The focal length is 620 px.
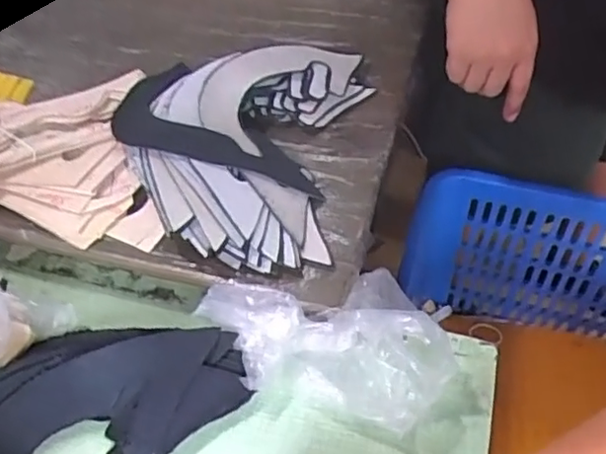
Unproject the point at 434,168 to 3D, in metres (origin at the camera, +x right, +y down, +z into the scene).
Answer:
(0.182, -0.081, 0.855)

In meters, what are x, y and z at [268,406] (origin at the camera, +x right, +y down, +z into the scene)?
(-0.024, 0.129, 0.445)

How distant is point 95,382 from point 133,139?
0.632ft

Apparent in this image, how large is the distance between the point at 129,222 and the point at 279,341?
16.1 cm

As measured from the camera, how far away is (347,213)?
50.7 cm

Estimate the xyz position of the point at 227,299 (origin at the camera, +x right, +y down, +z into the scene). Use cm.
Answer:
(-5.5, 5.3, 45.6)

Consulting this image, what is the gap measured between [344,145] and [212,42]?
238 millimetres

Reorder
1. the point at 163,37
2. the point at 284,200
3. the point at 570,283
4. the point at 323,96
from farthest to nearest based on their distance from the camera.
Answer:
the point at 570,283 → the point at 163,37 → the point at 323,96 → the point at 284,200

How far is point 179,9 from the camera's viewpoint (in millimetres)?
761

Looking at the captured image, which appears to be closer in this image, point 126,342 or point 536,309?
point 126,342

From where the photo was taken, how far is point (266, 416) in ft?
1.448

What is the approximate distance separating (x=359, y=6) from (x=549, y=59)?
0.745 feet

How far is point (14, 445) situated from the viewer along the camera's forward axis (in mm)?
405

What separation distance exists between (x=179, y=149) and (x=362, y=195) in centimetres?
15.5

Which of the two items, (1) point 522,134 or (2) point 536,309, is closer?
(1) point 522,134

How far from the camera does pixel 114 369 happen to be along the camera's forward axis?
1.417 ft

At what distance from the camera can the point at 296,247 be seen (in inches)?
18.50

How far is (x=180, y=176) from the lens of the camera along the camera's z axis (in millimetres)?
472

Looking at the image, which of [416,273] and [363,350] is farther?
[416,273]

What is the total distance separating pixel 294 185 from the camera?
0.509 metres

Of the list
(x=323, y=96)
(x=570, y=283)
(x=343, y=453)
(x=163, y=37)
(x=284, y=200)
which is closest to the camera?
(x=343, y=453)

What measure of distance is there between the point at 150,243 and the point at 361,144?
213mm

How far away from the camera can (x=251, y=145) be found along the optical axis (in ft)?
1.703
